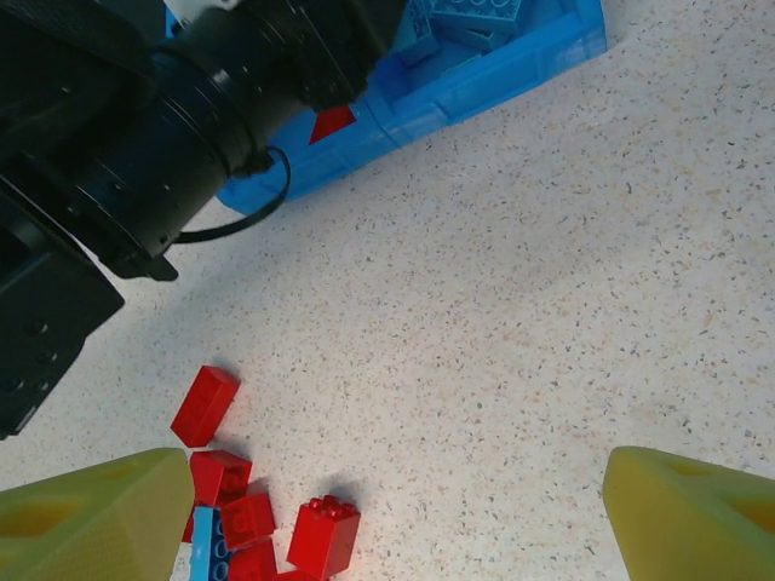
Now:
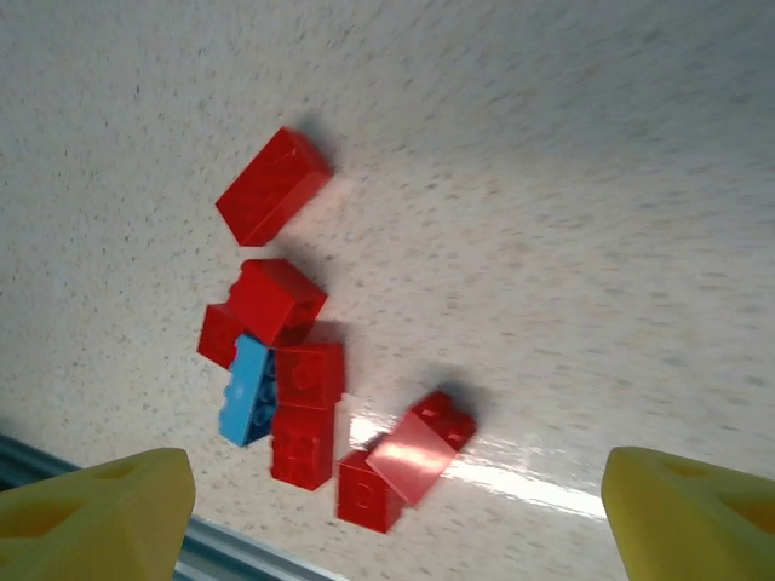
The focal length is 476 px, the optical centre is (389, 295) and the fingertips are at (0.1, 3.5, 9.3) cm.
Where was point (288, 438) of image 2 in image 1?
[240, 579]
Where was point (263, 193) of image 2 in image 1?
[197, 408]
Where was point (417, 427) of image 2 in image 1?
[311, 518]
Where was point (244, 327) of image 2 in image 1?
[197, 504]
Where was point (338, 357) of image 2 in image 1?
[265, 502]
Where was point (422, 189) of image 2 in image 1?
[288, 373]
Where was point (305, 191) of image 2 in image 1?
[225, 399]
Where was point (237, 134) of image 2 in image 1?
[182, 383]
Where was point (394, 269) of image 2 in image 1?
[285, 427]
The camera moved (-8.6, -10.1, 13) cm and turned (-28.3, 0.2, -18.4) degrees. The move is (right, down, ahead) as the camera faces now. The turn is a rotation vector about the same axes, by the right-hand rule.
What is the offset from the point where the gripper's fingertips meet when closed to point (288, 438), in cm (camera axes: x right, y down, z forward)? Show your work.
In image 1: (240, 579)
Lens distortion: small
With the camera's turn undone = (240, 579) rotated by (28.3, -0.2, 18.4) degrees = (219, 268)
Parallax in y = 268 - 438 = -170 px
Pixels from centre = 268 - 295 = -27 px
Depth = (focal length · move down - pixels from centre · move ahead) / parallax = (476 · (-10.1) - (-27) · 13) / (-170) = (-4807.6 - (-351)) / (-170) = -4456.6 / (-170) = 26.2 cm
Right of the camera = (x - centre x) · depth / focal length = (288 - 389) · 26.2 / 476 = -5.6 cm
Down from the camera = (y - centre y) · depth / focal length = (438 - 295) · 26.2 / 476 = 7.9 cm
From the fingertips = (right, down, depth) - fingertips = (-5.6, 7.9, 26.2) - (0.1, 3.5, 9.3) = (-5.7, 4.4, 16.9) cm
If I closed now, would that point be between the fingertips? no
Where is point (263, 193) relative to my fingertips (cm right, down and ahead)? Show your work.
In image 1: (197, 408)
Lens distortion: small
With the camera's turn undone = (197, 408) rotated by (28.3, -0.2, 18.4) degrees = (200, 101)
Parallax in y = 101 - 193 = -92 px
Pixels from centre = 101 - 295 = -194 px
Depth = (focal length · move down - pixels from centre · move ahead) / parallax = (476 · (-10.1) - (-194) · 13) / (-92) = (-4807.6 - (-2522)) / (-92) = -2285.6 / (-92) = 24.8 cm
Right of the camera = (x - centre x) · depth / focal length = (263 - 389) · 24.8 / 476 = -6.6 cm
Down from the camera = (y - centre y) · depth / focal length = (193 - 295) · 24.8 / 476 = -5.3 cm
From the fingertips = (right, down, depth) - fingertips = (-6.6, -5.3, 24.8) - (0.1, 3.5, 9.3) = (-6.7, -8.8, 15.5) cm
If I closed now, would that point be between the fingertips? no
